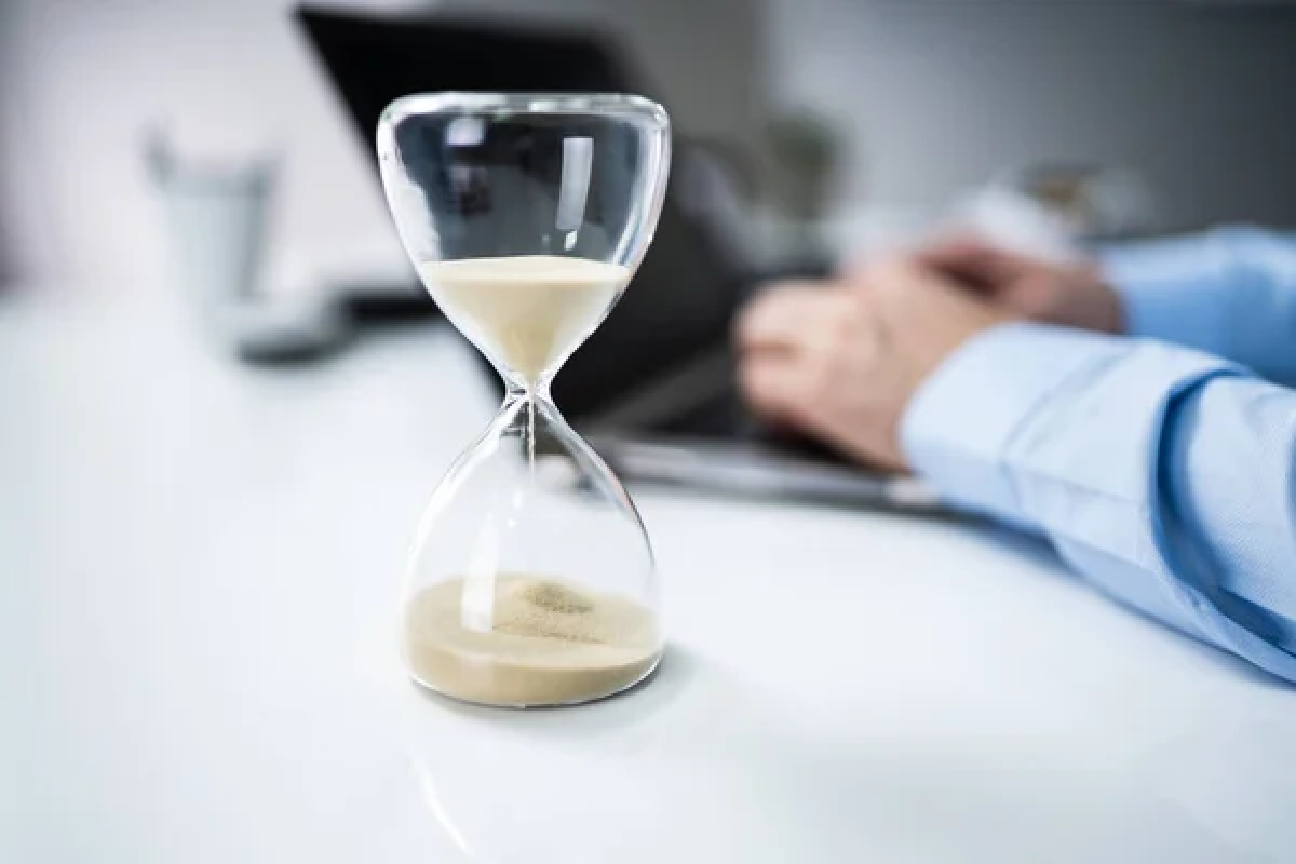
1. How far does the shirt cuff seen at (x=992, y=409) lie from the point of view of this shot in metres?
Roughly 0.719 m.
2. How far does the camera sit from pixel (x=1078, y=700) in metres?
Roughly 0.620 m.
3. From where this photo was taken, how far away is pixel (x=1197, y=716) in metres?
Roughly 0.609 m.
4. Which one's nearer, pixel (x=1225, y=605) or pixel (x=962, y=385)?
Pixel (x=1225, y=605).
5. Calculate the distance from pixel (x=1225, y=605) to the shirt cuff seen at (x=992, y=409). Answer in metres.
Roughly 0.124 m.
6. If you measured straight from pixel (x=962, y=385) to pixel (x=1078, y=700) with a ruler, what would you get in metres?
Roughly 0.162 m.
